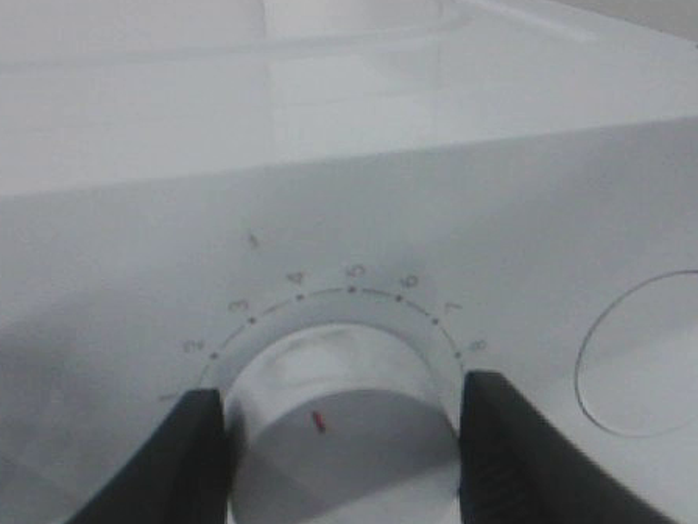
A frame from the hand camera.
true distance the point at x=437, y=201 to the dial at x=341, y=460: 4cm
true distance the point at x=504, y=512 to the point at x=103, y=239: 7cm
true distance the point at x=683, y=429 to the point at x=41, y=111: 14cm
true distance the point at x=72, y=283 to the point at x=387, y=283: 5cm
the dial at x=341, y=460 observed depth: 12cm
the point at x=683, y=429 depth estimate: 16cm
